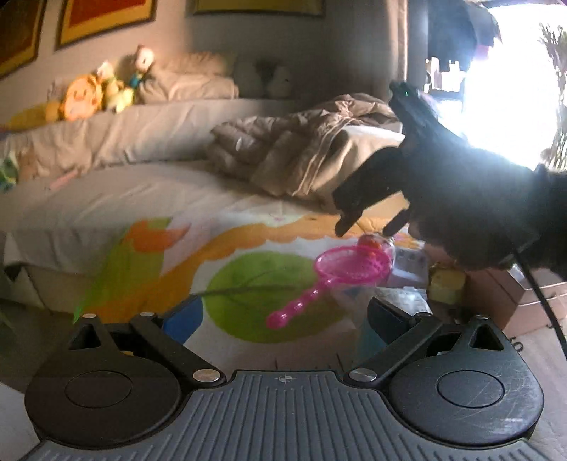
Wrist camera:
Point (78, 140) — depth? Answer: I'd estimate 37.6 inches.
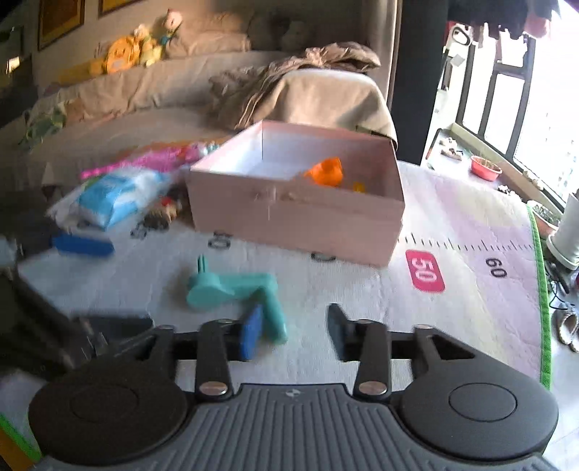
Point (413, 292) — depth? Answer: I'd estimate 8.5 inches.
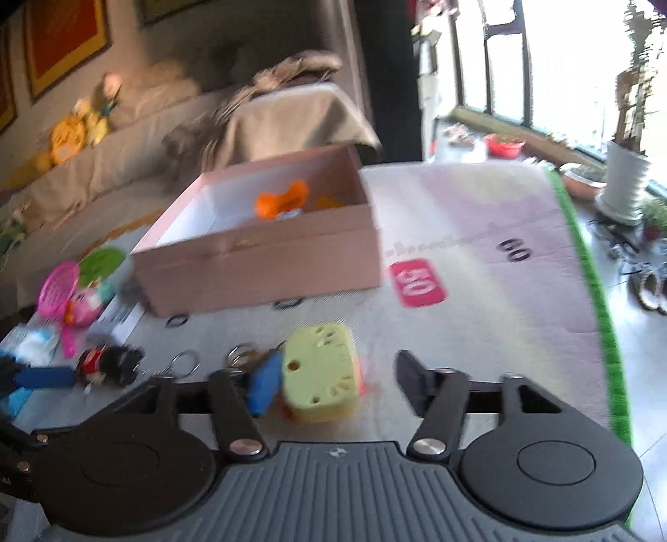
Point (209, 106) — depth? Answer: I'd estimate 41.8 inches.
